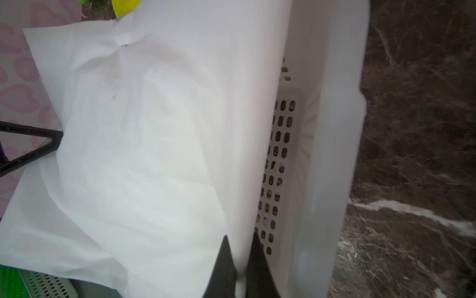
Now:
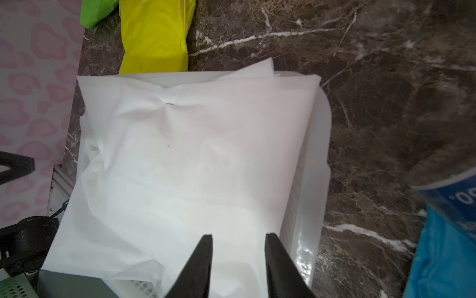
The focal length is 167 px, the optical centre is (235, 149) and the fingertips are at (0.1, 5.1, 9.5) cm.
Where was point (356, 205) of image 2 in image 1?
[399, 174]
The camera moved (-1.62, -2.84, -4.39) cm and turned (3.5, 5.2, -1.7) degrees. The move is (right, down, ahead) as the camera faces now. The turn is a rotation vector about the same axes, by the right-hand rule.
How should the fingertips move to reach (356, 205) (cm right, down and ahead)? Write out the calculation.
In image 1: (399, 174)
Lens distortion: small, but non-square pixels can throw off triangulation
Depth ≈ 19.5 cm
Right of the camera ≈ 14.1 cm
Down from the camera ≈ 6.1 cm
From the fingertips = (right, down, depth) - fingertips = (14.1, 6.1, 19.5) - (0.1, 5.1, 9.5) = (14.0, 1.0, 10.0) cm
Would the fingertips close on that exact spot? no
